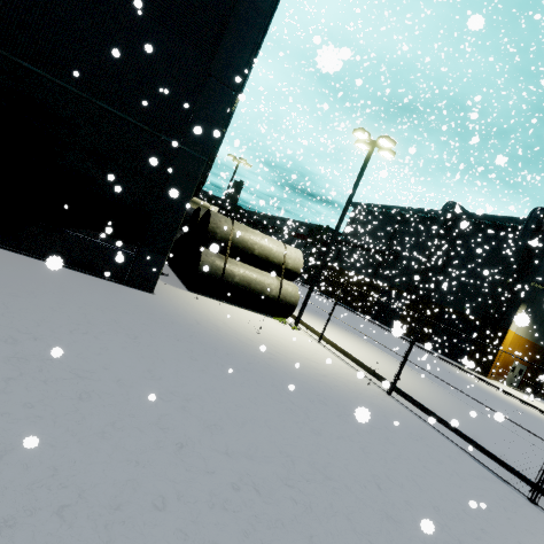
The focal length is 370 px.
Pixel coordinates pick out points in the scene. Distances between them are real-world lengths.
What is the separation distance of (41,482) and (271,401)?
4922 millimetres

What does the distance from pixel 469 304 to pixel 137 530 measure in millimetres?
40357

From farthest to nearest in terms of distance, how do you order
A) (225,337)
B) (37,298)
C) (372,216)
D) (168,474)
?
(372,216)
(225,337)
(37,298)
(168,474)

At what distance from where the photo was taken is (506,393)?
2903 centimetres

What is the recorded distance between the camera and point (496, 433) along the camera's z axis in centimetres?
1298

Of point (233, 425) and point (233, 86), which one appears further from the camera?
point (233, 86)

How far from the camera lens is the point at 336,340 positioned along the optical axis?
18.9 metres

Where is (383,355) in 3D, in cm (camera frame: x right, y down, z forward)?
(644, 479, 2059)

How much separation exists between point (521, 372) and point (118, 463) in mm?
43027

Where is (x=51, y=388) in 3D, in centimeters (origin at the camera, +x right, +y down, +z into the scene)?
(-310, 166, 531)

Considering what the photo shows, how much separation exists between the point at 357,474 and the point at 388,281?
145 ft

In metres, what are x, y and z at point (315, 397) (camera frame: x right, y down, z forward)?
(1.13, 3.26, 9.35)

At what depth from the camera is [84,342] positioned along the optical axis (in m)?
7.19

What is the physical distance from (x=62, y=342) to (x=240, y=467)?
13.2 ft

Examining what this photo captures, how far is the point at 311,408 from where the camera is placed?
8550 millimetres

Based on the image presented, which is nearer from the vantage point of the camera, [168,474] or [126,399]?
[168,474]

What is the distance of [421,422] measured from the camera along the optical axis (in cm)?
1100

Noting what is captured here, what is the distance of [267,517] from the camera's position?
4414 millimetres

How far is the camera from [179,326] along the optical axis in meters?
10.7

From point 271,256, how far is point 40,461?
49.9 ft

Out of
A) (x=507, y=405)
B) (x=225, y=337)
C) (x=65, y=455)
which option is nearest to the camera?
(x=65, y=455)

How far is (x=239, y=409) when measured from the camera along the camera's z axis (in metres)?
6.99

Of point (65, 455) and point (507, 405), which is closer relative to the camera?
point (65, 455)
